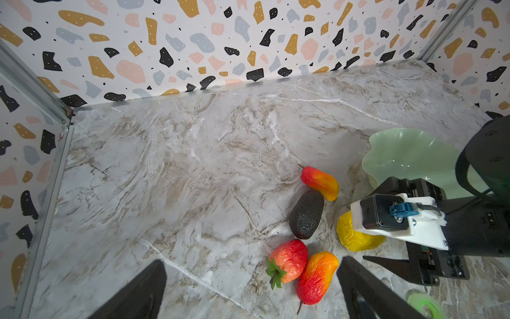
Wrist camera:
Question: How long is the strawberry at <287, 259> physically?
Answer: 7.5 centimetres

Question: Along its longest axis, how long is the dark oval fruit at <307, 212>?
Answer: 8.6 centimetres

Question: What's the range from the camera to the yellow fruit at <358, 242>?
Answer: 29.3 centimetres

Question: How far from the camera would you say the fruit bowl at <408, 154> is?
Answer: 40.2 centimetres

